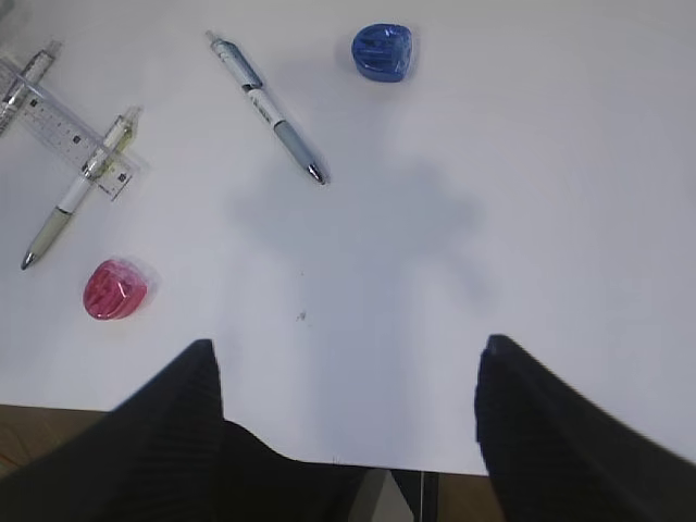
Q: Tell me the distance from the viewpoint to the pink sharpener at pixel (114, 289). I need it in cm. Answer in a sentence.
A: Relative to the camera, the pink sharpener at pixel (114, 289) sits at a depth of 38.3 centimetres.
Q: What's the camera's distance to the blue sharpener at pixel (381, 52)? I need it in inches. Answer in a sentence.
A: The blue sharpener at pixel (381, 52) lies at roughly 14.8 inches from the camera.
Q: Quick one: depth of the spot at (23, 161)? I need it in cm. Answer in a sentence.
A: In camera coordinates, the spot at (23, 161) has a depth of 42.8 centimetres.
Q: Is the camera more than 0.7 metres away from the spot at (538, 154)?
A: No
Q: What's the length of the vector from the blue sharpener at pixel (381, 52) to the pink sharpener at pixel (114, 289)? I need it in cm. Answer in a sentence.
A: The actual distance between the blue sharpener at pixel (381, 52) and the pink sharpener at pixel (114, 289) is close to 25.3 centimetres.
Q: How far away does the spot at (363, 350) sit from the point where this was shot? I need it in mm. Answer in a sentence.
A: The estimated depth of the spot at (363, 350) from the camera is 367 millimetres.
